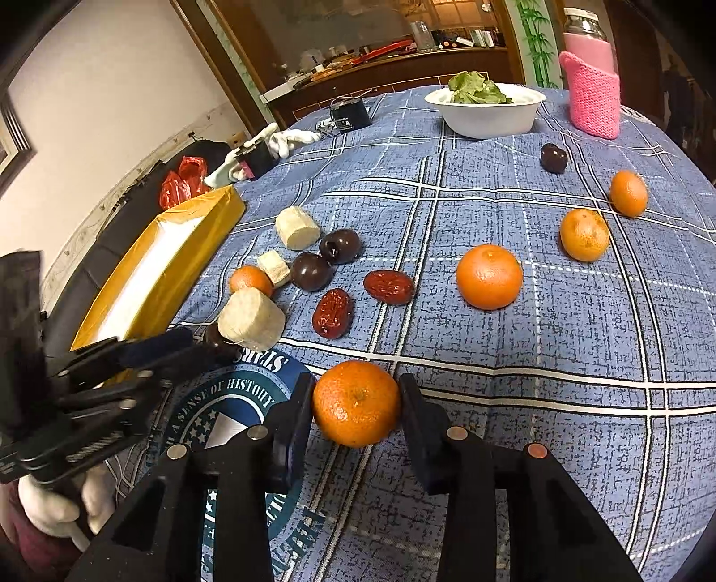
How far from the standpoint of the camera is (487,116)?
203 mm

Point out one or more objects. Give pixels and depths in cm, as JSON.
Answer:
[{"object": "tangerine", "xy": [356, 403], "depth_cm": 9.7}]

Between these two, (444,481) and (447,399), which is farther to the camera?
(447,399)

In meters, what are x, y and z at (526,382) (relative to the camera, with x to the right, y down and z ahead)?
(0.078, 0.033, 0.103)

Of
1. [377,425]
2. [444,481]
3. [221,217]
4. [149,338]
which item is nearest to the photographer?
[444,481]

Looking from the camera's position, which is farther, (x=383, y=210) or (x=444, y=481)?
(x=383, y=210)

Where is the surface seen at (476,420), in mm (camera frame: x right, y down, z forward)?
(53, 48, 103)

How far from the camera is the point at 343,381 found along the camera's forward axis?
0.104 metres

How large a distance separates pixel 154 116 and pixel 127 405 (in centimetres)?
177.1

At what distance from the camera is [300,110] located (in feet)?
3.660

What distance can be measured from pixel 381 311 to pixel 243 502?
126 millimetres

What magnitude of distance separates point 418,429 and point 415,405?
1.2cm

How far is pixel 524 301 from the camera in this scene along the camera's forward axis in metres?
0.127

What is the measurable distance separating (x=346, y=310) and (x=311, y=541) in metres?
0.124

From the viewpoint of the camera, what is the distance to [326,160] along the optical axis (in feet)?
1.100

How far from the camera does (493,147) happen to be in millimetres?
202

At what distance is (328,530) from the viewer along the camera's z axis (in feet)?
0.309

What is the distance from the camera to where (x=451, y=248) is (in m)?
0.167
